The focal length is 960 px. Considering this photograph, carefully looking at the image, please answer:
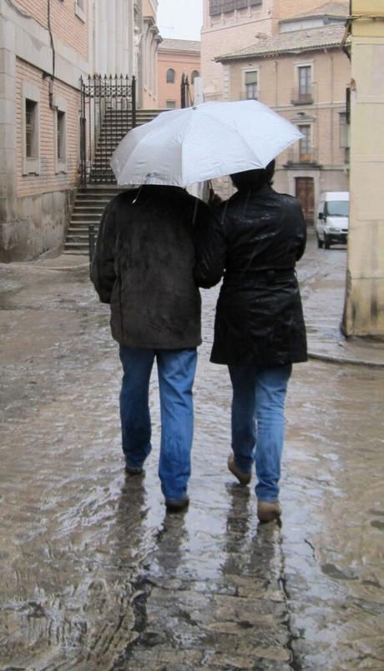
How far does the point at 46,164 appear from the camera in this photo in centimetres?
1962

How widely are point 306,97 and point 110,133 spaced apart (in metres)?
29.7

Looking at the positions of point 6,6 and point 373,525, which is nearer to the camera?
point 373,525

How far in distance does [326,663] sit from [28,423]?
3.55m

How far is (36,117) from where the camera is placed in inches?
733

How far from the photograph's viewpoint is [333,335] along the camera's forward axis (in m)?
9.93

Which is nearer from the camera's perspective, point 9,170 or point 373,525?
point 373,525

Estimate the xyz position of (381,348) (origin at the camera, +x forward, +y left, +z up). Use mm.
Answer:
(9039, -1789, -126)

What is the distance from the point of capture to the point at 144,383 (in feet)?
15.1

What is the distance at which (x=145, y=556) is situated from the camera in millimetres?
3928

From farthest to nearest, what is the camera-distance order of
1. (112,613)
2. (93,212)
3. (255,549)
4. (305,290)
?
1. (93,212)
2. (305,290)
3. (255,549)
4. (112,613)

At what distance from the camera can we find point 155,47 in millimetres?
48281

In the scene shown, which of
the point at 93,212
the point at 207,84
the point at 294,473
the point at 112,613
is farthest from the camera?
the point at 207,84

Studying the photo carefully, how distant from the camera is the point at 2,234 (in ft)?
52.3

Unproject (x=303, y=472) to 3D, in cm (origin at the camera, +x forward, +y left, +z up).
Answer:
(515, -60, -74)

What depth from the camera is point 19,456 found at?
544cm

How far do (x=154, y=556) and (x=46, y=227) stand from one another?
1584 cm

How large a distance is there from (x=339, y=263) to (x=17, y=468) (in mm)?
18472

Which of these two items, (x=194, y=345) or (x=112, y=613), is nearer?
(x=112, y=613)

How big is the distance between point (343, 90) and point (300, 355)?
5091 centimetres

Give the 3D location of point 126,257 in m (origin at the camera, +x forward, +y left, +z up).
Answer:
(4.30, 0.29, 0.35)

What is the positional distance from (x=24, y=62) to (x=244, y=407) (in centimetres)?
1443

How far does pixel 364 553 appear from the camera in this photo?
13.1 feet
